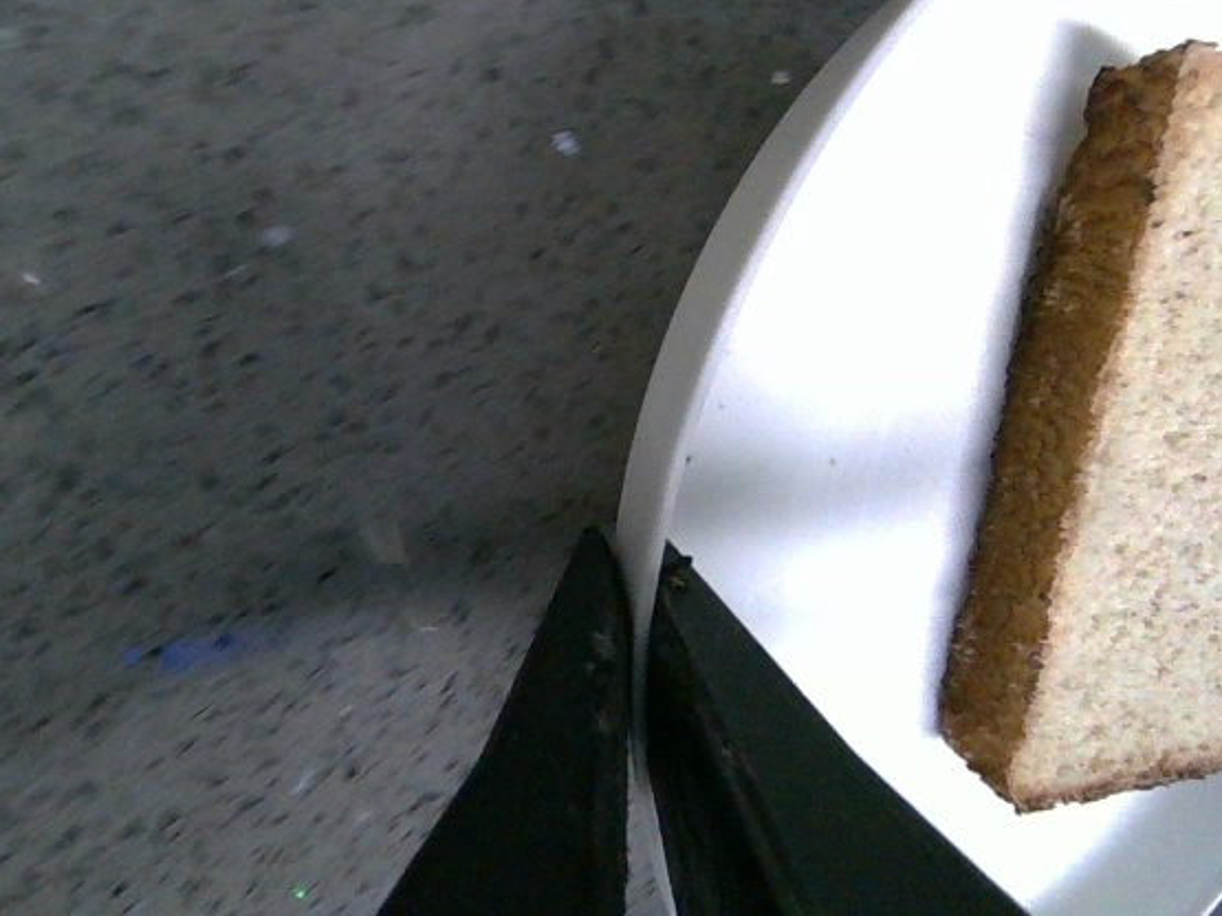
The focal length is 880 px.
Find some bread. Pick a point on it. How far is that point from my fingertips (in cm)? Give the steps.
Where the fingertips would meet: at (616, 560), depth ≈ 10.2 cm
Bread: at (1088, 679), depth ≈ 13.3 cm
Ahead = object depth - fingertip depth = 13.3 - 10.2 = 3.1 cm
Right of the fingertips ≈ 7.6 cm
Down from the fingertips ≈ 2.4 cm
Total distance = √(ahead² + right² + down²) = √(3.1² + 7.6² + 2.4²) = 8.6 cm
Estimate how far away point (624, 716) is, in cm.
7.3
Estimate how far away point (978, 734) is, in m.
0.14
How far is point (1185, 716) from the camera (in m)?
0.14
